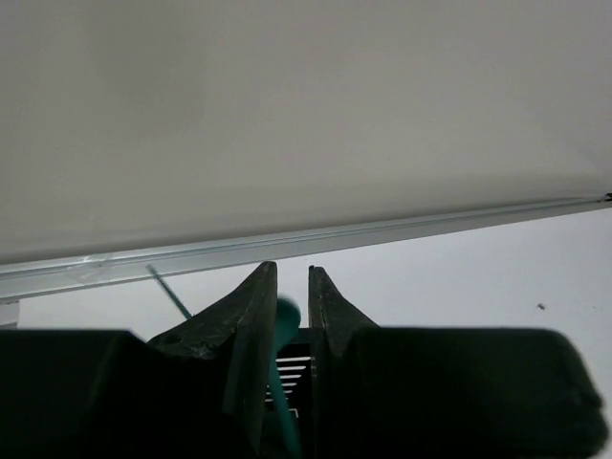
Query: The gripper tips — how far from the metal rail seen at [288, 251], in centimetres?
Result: 31.5
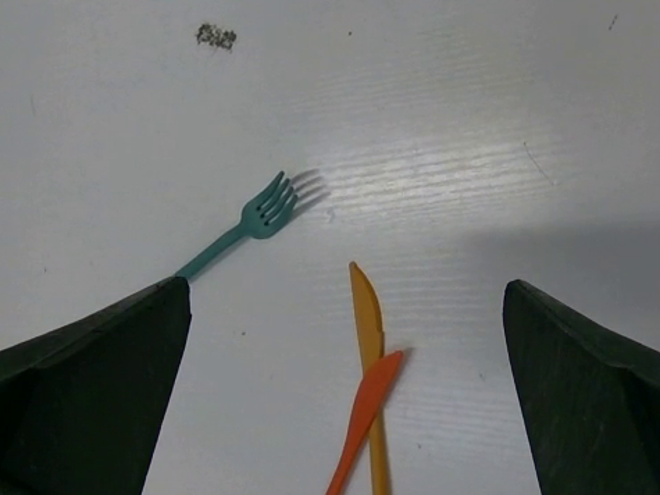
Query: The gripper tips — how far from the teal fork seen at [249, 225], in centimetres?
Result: 16.4
